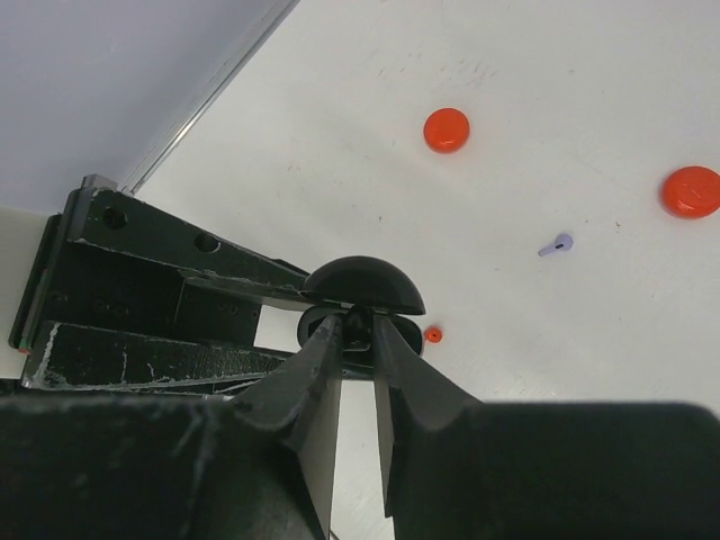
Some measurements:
Say how far the surface at (506, 248) is from the lavender earbud near (557, 244). (in meters) Leave out the unit. 0.047
Looking at this photo, what's the depth of the surface at (586, 293) (meters)? Leave out the unit. 0.416
Estimate how far from the lens the lavender earbud near (557, 244) is. (in meters) Leave out the unit. 0.425
The surface at (509, 128) and the surface at (15, 223): which one is nearer to the camera? surface at (15, 223)
Which is further into the scene, the surface at (79, 213) or the red disc near (447, 131)? red disc near (447, 131)
From the camera's viewpoint, is the surface at (278, 134) closer in than the surface at (464, 425)? True or false? false
Report the depth value at the surface at (506, 248). (in meters) Leave out the unit. 0.443
I want to know how far the red disc near (447, 131) is from the surface at (79, 213). (in meters) Leave out the unit. 0.393
